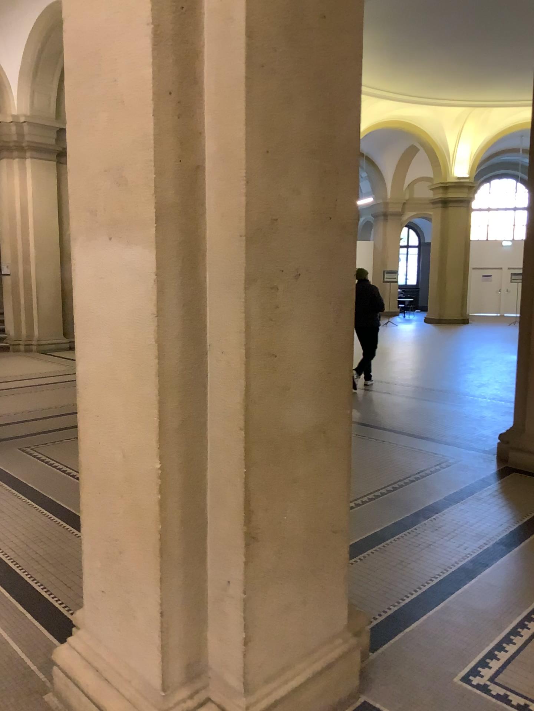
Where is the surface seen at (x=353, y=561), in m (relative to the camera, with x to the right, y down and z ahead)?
(0.50, 1.22, 3.36)

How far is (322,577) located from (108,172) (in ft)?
5.17

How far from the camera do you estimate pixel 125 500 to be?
198cm

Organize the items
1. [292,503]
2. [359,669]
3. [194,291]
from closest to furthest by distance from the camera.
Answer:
1. [194,291]
2. [292,503]
3. [359,669]

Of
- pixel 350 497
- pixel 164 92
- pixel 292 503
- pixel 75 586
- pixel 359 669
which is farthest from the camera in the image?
pixel 350 497

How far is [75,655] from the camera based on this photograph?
220 centimetres

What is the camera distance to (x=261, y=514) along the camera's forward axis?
1877 mm

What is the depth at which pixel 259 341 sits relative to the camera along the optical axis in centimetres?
180

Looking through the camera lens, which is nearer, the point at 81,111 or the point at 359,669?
the point at 81,111

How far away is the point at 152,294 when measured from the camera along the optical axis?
1724mm

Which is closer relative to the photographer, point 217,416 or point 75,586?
point 217,416

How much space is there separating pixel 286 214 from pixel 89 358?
82cm

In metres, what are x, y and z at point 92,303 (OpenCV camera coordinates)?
(-0.58, -0.15, 1.96)

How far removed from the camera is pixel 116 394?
196 centimetres

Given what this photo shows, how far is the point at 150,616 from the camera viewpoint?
6.26 ft

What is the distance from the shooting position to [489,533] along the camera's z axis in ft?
12.2

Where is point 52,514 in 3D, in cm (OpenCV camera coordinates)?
(-141, 110, 392)

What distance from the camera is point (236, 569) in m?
1.87

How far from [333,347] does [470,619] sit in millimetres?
1671

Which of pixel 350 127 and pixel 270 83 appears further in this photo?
pixel 350 127

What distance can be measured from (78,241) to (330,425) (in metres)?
1.06

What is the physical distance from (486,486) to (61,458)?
3402 millimetres

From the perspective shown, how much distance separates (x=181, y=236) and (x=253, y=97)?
45cm
